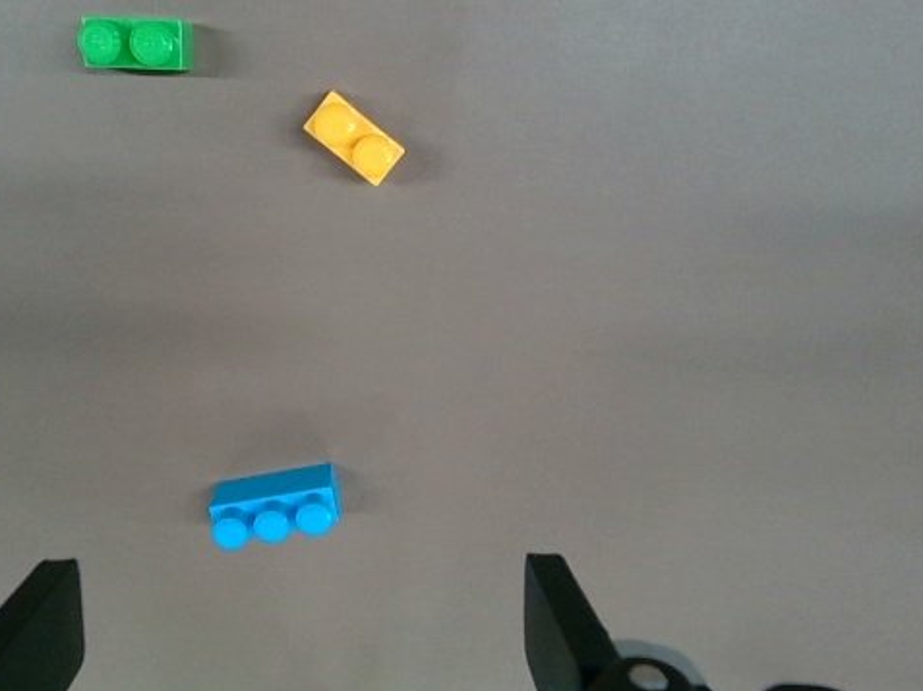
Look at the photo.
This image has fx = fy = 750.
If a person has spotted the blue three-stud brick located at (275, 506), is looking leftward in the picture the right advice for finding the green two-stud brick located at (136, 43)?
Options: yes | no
yes
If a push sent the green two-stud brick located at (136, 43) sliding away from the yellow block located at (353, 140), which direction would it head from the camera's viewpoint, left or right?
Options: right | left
left
